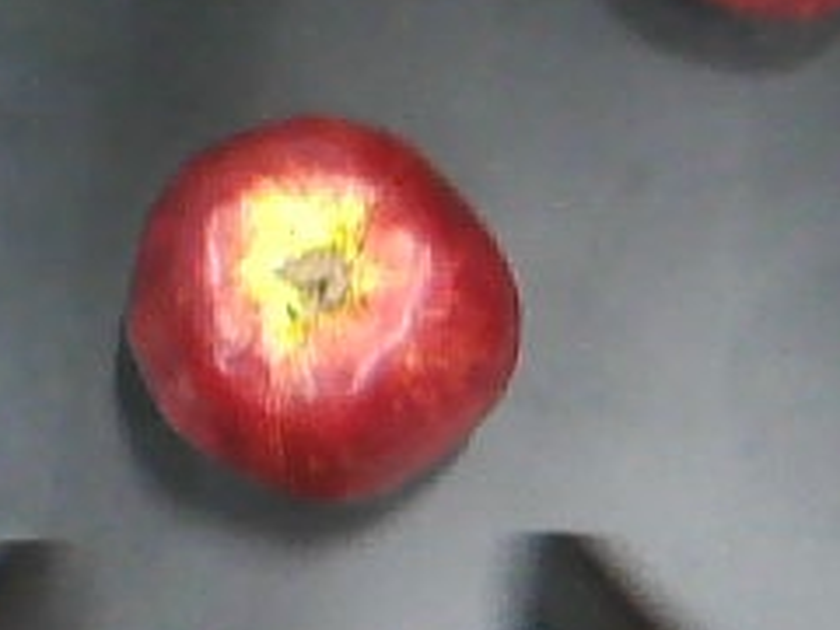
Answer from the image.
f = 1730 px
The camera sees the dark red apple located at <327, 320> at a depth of 30.4 cm.
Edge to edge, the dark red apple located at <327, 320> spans 7.2 cm.
